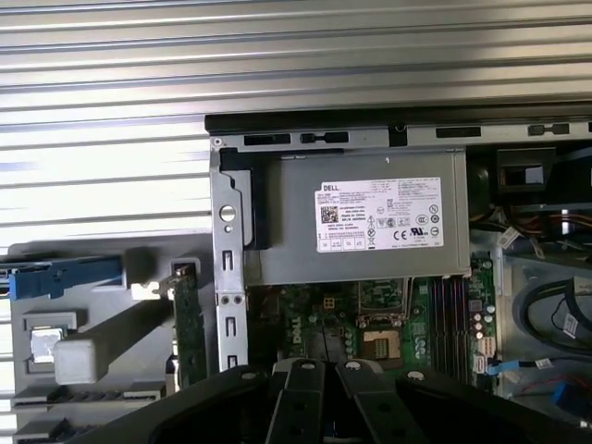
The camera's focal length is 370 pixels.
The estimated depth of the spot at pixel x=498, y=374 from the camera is 36.1 cm.
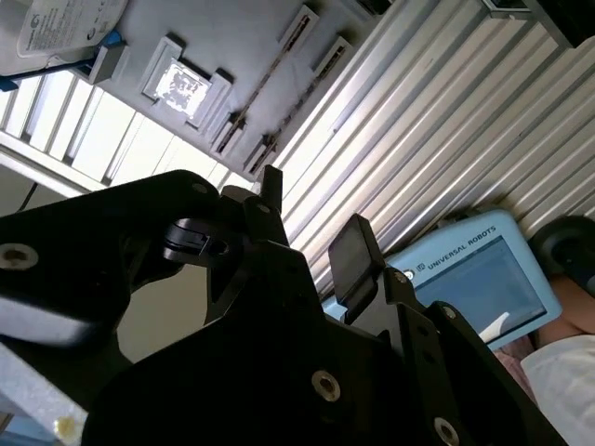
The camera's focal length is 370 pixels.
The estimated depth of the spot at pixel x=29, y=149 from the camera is 35.5 cm.
